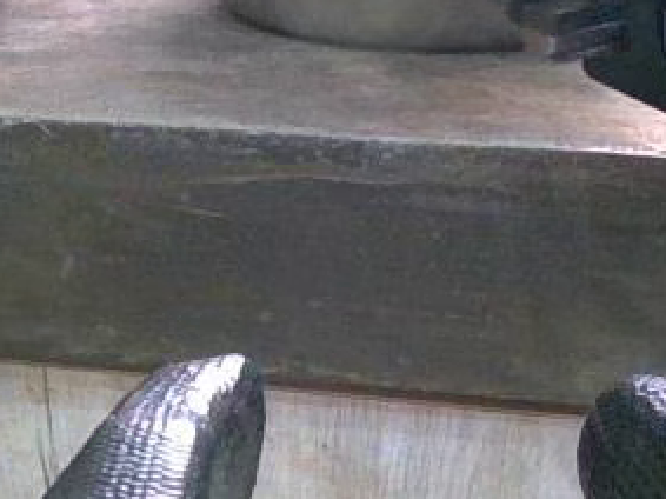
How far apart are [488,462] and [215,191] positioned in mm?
127

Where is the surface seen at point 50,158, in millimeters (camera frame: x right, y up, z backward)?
(-74, 23, -253)

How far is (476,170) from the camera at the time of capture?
234mm

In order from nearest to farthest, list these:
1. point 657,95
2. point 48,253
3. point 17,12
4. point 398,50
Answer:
point 657,95 < point 48,253 < point 398,50 < point 17,12

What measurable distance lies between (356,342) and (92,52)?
127 mm

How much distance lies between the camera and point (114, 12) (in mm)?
356

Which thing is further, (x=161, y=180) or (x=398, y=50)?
(x=398, y=50)

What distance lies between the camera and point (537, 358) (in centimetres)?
25.6

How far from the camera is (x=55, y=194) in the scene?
0.26 m

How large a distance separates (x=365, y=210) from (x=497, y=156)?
3.6 cm

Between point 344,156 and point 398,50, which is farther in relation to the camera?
point 398,50

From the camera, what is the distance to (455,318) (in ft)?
0.83

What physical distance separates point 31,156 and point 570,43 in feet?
0.48

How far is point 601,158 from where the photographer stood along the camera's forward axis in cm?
22.8

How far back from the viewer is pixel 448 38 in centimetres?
30.2

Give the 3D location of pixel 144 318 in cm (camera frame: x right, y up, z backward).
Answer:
(-5.4, -2.0, -27.2)

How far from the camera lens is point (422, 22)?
29.7 cm

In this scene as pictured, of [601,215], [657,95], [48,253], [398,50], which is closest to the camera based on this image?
[657,95]

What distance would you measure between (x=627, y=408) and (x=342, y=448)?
0.22m

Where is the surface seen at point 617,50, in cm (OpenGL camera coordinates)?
(5.3, 3.7, -18.0)

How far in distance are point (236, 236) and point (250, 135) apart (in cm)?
2.9

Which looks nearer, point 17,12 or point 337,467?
point 337,467

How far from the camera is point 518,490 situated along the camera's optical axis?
1.002 ft
